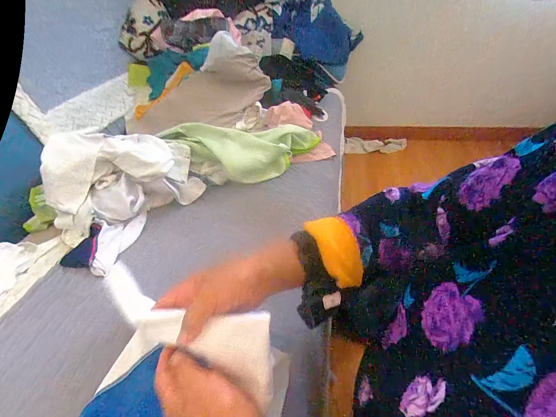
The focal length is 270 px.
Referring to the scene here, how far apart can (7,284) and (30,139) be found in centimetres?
37.2

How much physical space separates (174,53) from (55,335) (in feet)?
3.028

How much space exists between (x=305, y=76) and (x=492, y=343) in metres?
1.202

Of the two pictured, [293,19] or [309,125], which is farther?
[293,19]

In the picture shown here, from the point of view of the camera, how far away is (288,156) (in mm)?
699

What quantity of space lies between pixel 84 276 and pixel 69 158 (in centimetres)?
23.2

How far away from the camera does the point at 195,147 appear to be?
64.6 centimetres

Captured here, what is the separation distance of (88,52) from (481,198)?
1083 millimetres

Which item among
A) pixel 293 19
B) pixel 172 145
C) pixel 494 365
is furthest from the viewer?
pixel 293 19

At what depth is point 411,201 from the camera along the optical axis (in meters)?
0.301

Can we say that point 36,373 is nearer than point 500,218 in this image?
No

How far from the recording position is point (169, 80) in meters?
0.911

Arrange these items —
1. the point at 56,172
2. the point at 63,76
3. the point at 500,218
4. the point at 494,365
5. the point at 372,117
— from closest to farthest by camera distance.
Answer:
1. the point at 494,365
2. the point at 500,218
3. the point at 56,172
4. the point at 63,76
5. the point at 372,117

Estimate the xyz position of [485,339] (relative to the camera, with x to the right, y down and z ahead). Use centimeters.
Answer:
(14.6, 9.2, 19.1)

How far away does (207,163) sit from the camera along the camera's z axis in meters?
0.656

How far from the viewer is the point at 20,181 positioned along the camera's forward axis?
0.632 metres

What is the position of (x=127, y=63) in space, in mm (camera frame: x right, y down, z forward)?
(-537, -517, 965)

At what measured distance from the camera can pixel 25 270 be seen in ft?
1.651

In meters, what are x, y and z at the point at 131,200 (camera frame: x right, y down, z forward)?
(-0.302, -0.016, 0.559)

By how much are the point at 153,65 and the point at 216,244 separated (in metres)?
0.829

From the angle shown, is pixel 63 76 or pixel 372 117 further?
pixel 372 117

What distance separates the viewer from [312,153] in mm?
746

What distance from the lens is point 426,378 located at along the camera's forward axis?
0.208 metres
